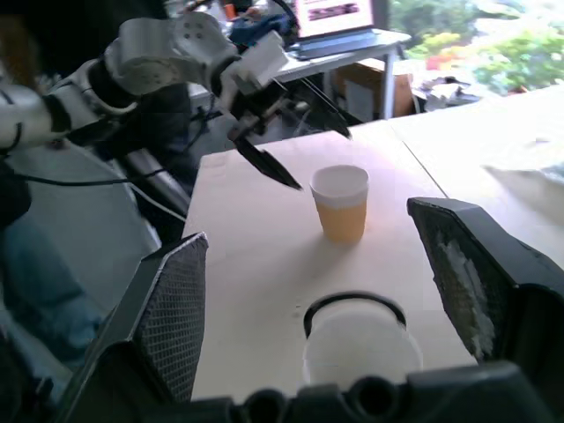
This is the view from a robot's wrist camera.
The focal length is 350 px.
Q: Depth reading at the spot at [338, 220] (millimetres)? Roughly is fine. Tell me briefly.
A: Close to 418mm.
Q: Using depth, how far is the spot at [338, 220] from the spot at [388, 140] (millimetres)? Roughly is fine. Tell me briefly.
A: ~317mm
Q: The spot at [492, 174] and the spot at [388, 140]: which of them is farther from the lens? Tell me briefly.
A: the spot at [388, 140]
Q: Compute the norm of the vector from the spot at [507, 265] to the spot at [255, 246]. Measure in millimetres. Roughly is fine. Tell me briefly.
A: Estimated: 403mm.
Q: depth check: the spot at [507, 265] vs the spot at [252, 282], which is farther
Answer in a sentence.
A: The spot at [252, 282] is further.
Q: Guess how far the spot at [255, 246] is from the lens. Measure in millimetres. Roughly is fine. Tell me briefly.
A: 457mm from the camera.
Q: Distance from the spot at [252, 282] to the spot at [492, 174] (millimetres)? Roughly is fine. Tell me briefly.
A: Estimated: 392mm.
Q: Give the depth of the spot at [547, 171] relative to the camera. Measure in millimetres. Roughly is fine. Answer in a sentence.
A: The camera is 462mm from the spot at [547, 171].
